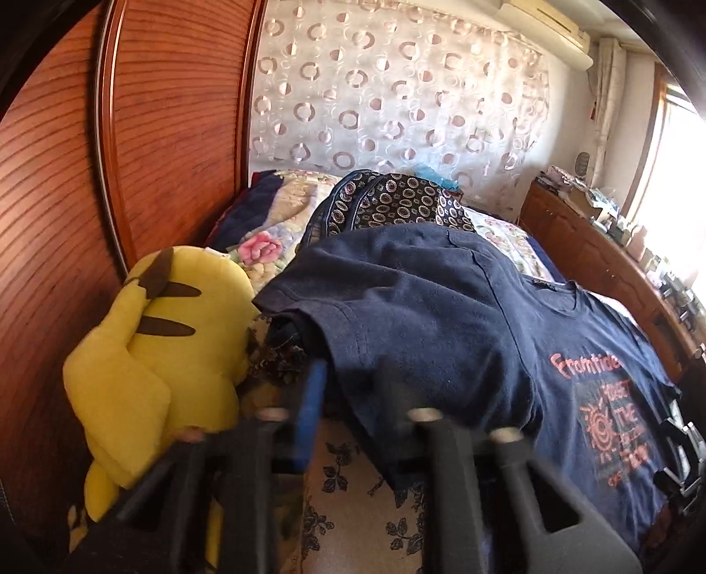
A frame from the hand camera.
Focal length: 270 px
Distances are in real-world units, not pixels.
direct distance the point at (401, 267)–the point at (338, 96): 1.833 metres
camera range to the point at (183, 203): 0.633 metres
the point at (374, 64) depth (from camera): 1.305 metres
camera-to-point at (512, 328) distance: 0.162 metres
